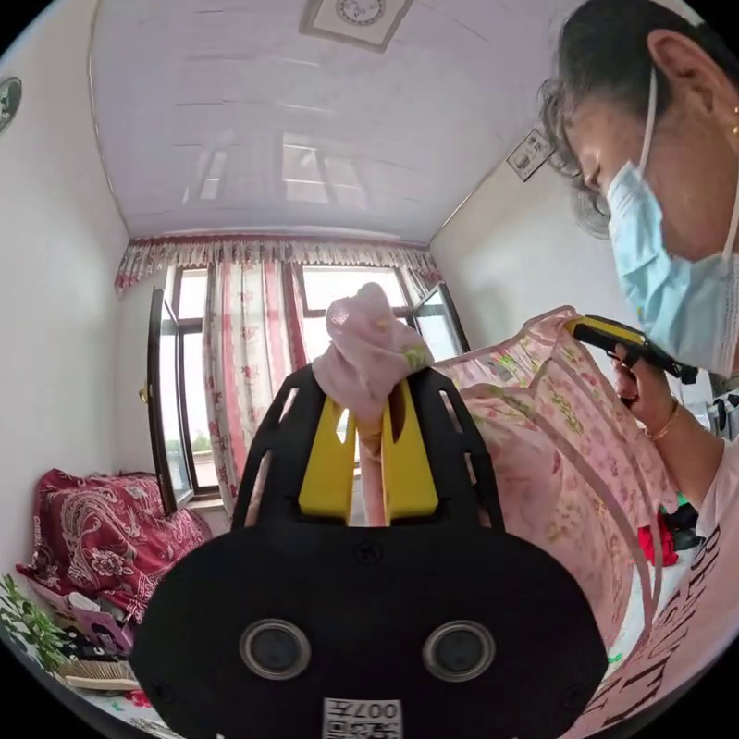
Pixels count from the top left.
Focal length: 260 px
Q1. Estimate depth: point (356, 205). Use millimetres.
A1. I'd estimate 2116 mm.

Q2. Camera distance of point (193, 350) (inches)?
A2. I'd estimate 73.3 in.

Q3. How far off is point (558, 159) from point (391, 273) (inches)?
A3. Somewhere around 81.5 in.

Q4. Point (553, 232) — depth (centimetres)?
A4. It's roughly 153.5 cm from the lens.

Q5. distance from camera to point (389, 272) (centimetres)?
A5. The camera is 284.7 cm from point (389, 272).

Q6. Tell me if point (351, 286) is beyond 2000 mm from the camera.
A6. yes

